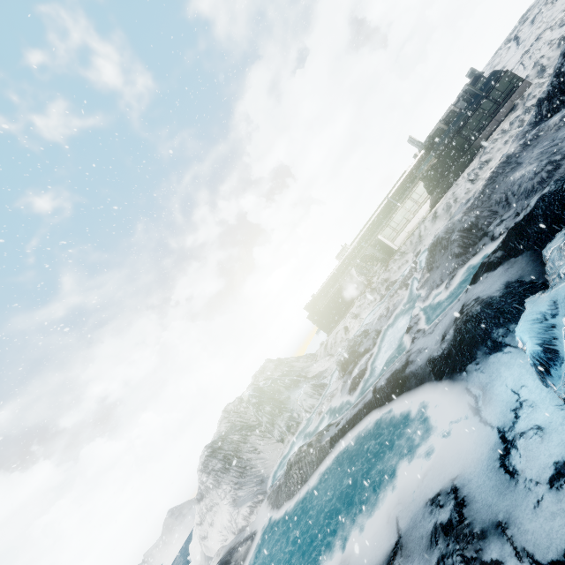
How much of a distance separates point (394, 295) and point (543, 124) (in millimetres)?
13435

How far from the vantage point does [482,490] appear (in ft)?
19.1

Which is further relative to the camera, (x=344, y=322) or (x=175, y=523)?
(x=175, y=523)

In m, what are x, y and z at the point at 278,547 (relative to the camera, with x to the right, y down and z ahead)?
(-0.18, 12.19, 12.98)

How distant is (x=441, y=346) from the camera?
34.4ft

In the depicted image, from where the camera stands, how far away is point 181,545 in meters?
36.1

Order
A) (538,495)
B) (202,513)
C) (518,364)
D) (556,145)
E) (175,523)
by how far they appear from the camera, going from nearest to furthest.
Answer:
(538,495)
(518,364)
(556,145)
(202,513)
(175,523)

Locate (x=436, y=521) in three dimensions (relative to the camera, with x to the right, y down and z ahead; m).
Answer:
(3.38, 5.24, 6.20)

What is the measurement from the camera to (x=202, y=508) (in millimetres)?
21172

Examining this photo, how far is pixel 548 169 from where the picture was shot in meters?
12.2

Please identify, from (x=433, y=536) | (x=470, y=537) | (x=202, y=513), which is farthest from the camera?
(x=202, y=513)

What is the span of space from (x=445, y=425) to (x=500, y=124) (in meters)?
31.7

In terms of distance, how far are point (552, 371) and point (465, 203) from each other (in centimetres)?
2125

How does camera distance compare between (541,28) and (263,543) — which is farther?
(541,28)

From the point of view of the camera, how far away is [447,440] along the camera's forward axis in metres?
7.93

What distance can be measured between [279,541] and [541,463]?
13.1 meters

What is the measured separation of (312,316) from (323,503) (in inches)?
1069

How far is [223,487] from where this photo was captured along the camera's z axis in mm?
21547

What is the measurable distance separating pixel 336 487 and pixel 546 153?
60.1 feet

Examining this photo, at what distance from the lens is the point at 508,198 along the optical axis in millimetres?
14141

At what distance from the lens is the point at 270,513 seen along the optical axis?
16031 millimetres

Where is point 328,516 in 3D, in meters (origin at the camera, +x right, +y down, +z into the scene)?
(1.82, 9.16, 11.08)
